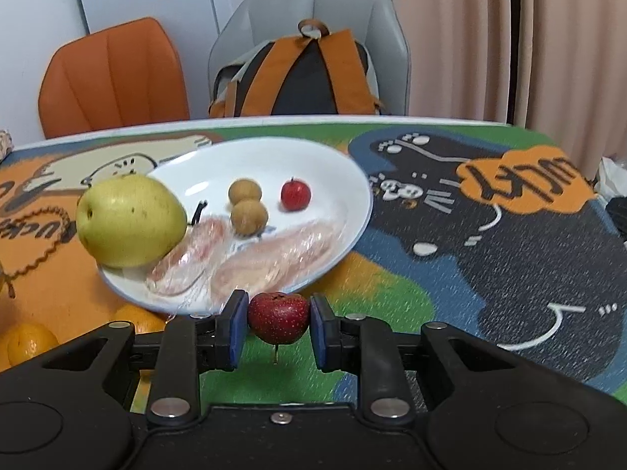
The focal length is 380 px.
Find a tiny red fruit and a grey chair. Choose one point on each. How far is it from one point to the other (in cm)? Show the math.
Tiny red fruit: at (295, 193), depth ≈ 29.8 cm
Grey chair: at (371, 8), depth ≈ 70.6 cm
Gap in the image plane ≈ 45.6 cm
Depth gap = 70.6 − 29.8 = 40.8 cm
Straight-line distance = √(gap in the image plane² + depth gap²) = √(45.6² + 40.8²) = 61.2 cm
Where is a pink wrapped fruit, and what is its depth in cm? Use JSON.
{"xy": [271, 260], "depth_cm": 21.5}
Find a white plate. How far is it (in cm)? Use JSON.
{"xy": [320, 169], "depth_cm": 31.3}
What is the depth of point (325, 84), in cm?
68.9
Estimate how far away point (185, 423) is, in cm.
5.4
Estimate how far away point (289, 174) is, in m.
0.331
